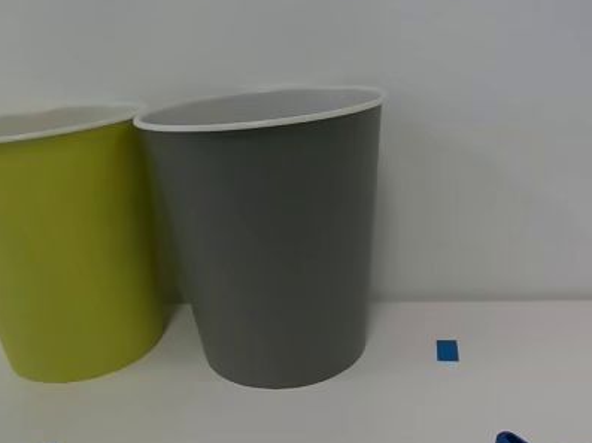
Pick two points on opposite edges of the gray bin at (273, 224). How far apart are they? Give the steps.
Actual span ~ 28.6 cm
Edge pixels: (257, 92), (290, 386)
Apparent span = sqrt((290 - 257)**2 + (386 - 92)**2) = 296 px
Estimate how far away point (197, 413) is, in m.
0.490
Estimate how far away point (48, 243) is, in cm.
48.9
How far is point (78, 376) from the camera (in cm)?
55.5
